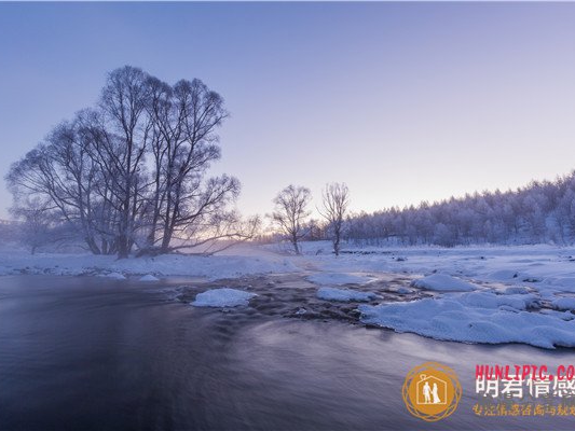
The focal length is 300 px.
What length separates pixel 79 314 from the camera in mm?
7577

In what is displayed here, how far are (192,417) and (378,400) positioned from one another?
214 centimetres

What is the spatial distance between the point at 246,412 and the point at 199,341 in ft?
8.80

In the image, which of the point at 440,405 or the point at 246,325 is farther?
the point at 246,325

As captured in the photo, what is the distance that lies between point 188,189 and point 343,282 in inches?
547

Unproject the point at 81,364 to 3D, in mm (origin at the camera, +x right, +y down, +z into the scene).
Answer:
(-3100, 2244, 4317)

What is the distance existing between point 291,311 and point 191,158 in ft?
57.6

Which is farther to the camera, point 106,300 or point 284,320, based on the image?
point 106,300

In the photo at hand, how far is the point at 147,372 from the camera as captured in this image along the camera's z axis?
412cm

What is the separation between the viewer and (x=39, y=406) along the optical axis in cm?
309

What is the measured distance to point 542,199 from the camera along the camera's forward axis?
261 ft

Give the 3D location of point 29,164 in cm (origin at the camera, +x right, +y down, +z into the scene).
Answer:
(-2027, -400, 2240)

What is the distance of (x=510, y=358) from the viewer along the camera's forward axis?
16.0ft

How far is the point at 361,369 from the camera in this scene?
4442 mm

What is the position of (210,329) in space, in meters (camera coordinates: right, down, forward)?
(-1.66, 2.45, 6.31)

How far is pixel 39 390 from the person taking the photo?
347 cm

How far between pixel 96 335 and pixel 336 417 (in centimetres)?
507

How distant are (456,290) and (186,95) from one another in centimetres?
2087

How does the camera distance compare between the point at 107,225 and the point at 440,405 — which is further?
the point at 107,225

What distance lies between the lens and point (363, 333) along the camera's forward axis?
6111 mm

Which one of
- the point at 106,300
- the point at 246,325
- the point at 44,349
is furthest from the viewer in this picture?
the point at 106,300

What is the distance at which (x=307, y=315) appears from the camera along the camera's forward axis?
7461 mm

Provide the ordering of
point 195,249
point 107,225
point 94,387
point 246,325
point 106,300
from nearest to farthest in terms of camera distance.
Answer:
point 94,387
point 246,325
point 106,300
point 107,225
point 195,249
